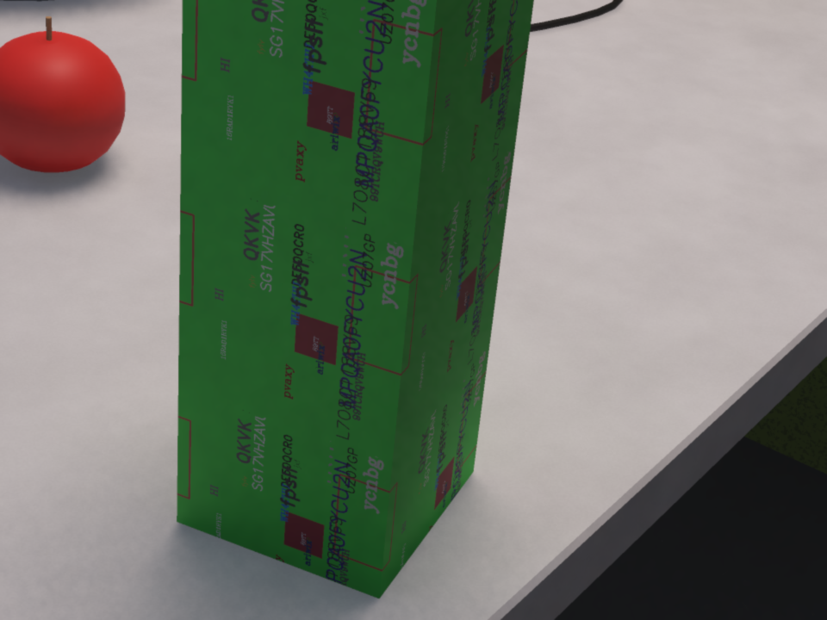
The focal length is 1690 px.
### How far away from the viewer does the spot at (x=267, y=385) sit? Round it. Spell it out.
fifty centimetres

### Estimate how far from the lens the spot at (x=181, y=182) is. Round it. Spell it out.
forty-eight centimetres

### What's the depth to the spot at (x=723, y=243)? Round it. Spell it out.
seventy-four centimetres

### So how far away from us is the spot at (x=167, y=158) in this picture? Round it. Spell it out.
seventy-six centimetres

